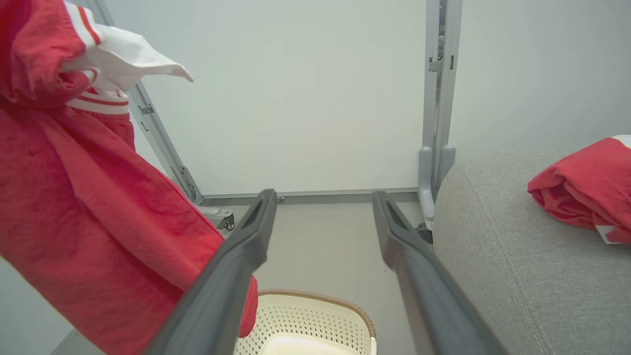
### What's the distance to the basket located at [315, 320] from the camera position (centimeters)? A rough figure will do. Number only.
57

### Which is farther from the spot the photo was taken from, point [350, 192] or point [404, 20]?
point [350, 192]

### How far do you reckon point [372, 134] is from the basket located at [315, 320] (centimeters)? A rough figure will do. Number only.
60

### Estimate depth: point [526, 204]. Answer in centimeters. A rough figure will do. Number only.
35

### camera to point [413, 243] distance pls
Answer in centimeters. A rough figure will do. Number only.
8

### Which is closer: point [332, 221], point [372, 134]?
point [372, 134]

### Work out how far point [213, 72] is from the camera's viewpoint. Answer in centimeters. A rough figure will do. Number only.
81

